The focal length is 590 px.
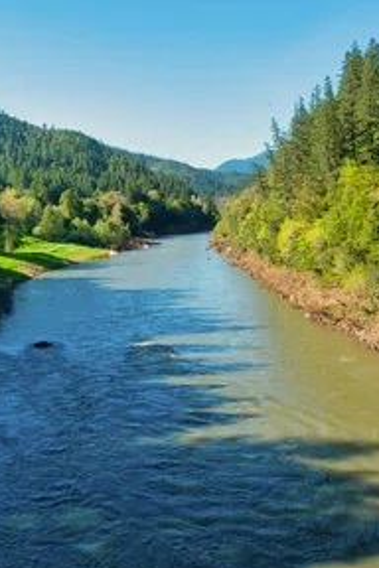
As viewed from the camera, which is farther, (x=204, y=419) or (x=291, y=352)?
(x=291, y=352)

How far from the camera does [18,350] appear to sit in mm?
37344

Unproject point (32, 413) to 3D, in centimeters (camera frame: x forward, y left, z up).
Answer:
(2575, 689, -560)

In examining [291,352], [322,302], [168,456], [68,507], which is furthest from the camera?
[322,302]

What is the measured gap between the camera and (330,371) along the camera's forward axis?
32584mm

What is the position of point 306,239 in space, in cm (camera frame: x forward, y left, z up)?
(5877, -1158, 454)

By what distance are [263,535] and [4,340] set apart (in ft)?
93.0

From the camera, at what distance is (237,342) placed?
39.7 m

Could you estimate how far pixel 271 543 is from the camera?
1614 cm

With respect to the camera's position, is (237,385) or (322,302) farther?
(322,302)

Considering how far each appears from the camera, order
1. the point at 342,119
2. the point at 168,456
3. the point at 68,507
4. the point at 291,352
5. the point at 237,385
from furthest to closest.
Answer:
the point at 342,119, the point at 291,352, the point at 237,385, the point at 168,456, the point at 68,507

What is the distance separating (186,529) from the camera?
54.7 ft

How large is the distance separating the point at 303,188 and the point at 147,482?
195ft

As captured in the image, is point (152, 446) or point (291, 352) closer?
point (152, 446)

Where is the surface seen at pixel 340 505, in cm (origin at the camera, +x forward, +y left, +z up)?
(1813, -442, -650)

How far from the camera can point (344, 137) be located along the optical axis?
64.4 meters

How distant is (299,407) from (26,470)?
12.4 m

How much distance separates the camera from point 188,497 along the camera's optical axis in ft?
60.3

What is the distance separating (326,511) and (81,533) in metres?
7.03

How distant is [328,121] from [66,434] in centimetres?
5321

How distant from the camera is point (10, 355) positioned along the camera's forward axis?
35.8 meters

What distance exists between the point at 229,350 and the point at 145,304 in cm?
1784

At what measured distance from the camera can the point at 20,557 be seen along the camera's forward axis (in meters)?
15.4
